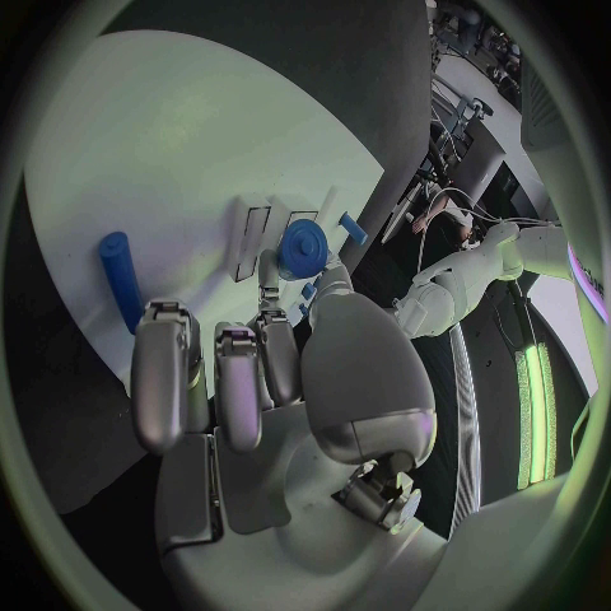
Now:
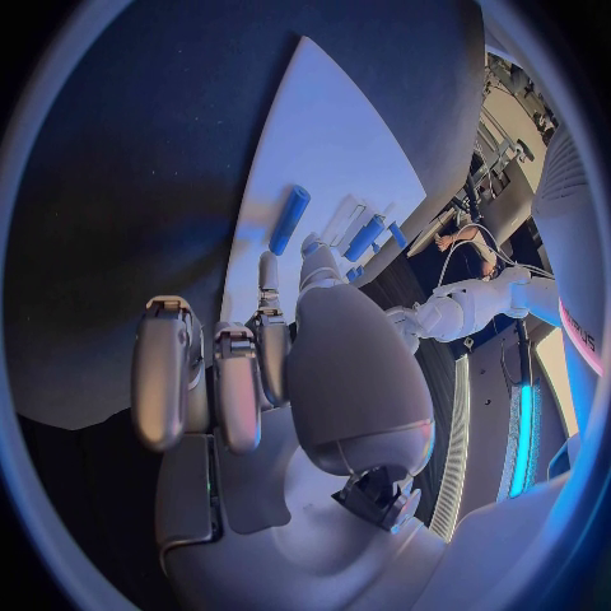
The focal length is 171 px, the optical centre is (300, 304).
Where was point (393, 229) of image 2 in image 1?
[346, 223]
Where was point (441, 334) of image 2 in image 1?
[430, 330]
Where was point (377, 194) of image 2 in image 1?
[297, 180]
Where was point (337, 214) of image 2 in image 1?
[233, 232]
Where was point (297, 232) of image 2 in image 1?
[173, 283]
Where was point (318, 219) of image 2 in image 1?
[200, 252]
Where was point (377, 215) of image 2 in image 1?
[301, 212]
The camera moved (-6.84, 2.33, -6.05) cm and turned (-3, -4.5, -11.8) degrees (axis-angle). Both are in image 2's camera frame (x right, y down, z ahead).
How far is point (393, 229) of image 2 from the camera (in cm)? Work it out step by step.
In image 1: (346, 223)
Lens distortion: too large to triangulate
Depth by eye ~ 26.8 cm
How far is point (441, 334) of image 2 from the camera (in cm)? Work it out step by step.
In image 1: (430, 330)
Lens distortion: too large to triangulate
Depth by eye ~ 30.5 cm
